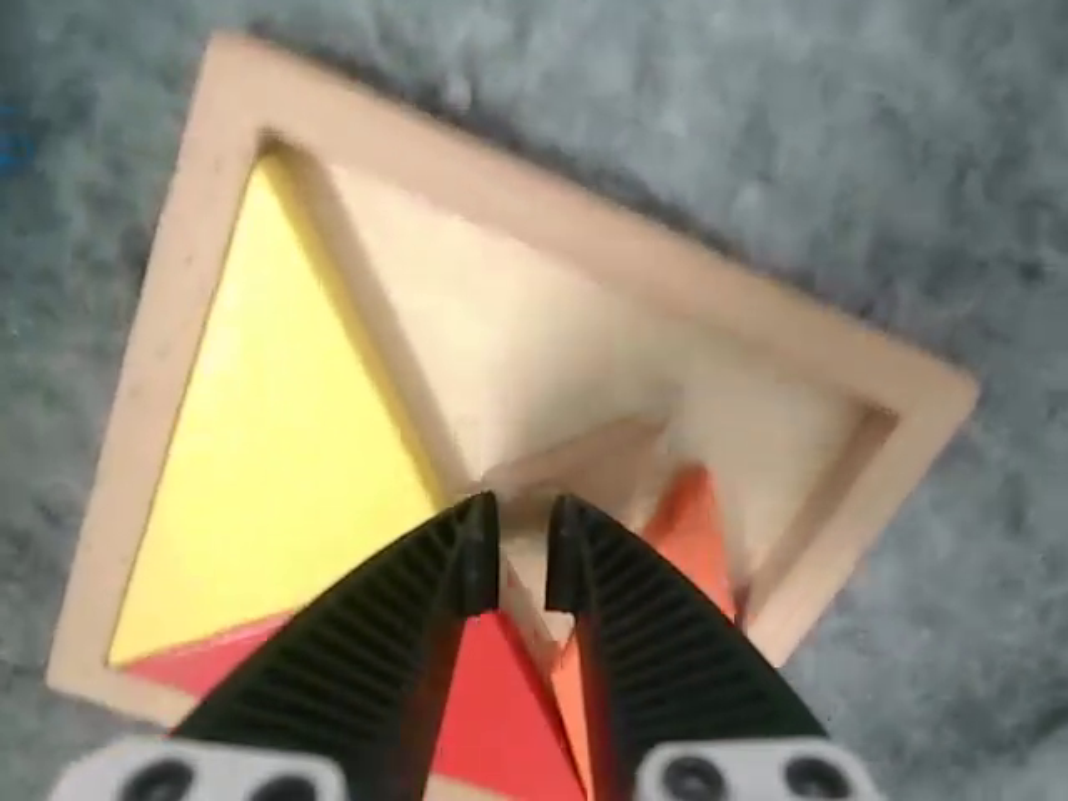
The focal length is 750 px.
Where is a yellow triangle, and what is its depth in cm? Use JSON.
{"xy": [294, 474], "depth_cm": 11.9}
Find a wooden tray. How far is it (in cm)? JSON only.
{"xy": [536, 312], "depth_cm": 11.6}
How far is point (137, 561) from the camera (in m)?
0.126
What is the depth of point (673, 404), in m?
0.122
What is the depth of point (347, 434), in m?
0.116
